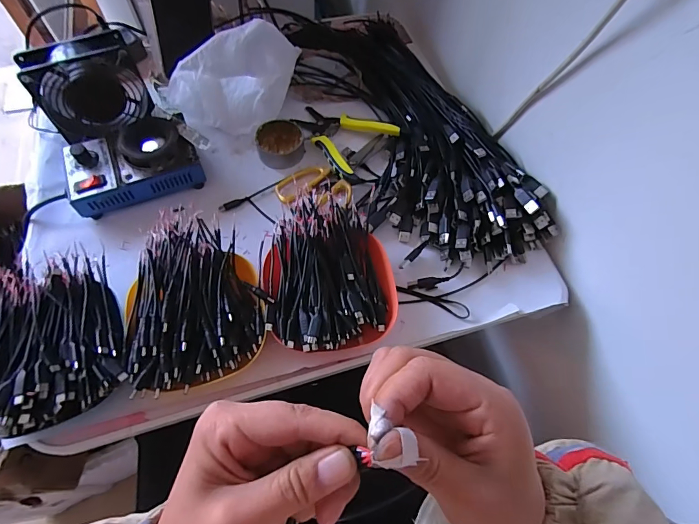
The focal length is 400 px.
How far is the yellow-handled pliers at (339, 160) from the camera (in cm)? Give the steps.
Edges: (291, 119), (400, 134)
Physical size parallel to the image plane ~ 15.0 cm
Size in the image = sqrt((400 - 291)**2 + (134 - 119)**2) = 110 px
Distance from the camera = focal length * physical size / size in the image = 400 * 15.0 / 110 = 54.5 cm
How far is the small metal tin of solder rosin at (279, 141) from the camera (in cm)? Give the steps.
Edges: (255, 144), (304, 144)
Physical size parallel to the image plane ~ 6.7 cm
Size in the image = 304 - 255 = 49 px
Distance from the camera = focal length * physical size / size in the image = 400 * 6.7 / 49 = 54.7 cm
